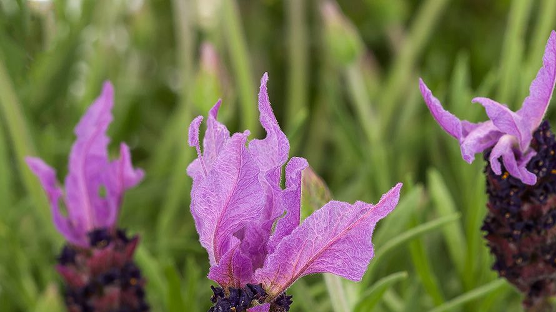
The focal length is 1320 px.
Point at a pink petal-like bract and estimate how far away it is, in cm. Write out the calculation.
Location: (89, 176)
Opposite edges: (74, 243), (109, 82)
Size in the image = √((109 - 74)² + (243 - 82)²) = 165 px
True size ≈ 2.5 cm
Distance from the camera = focal length × true size / size in the image = 1320 × 2.5 / 165 = 20.0 cm
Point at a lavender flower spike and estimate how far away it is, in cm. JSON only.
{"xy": [258, 289], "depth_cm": 14.7}
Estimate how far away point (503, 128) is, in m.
0.160
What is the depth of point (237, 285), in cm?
15.0
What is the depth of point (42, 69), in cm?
26.6
